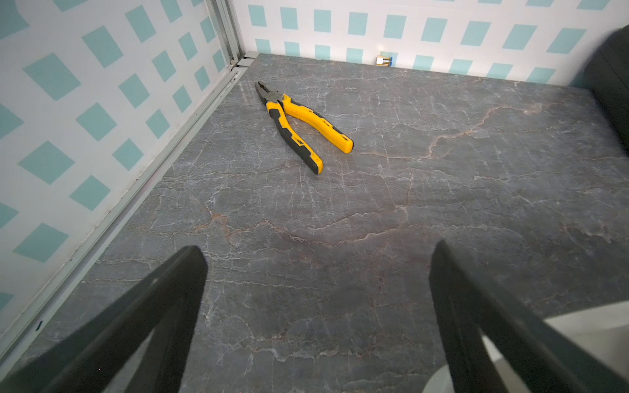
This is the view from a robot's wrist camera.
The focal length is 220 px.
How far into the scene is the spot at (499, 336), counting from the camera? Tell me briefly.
6.2 centimeters.
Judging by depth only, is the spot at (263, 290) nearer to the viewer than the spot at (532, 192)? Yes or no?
Yes
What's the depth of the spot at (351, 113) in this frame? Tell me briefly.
The depth is 35.3 centimeters.
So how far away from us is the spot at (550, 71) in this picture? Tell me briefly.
It's roughly 39.9 centimeters from the lens.
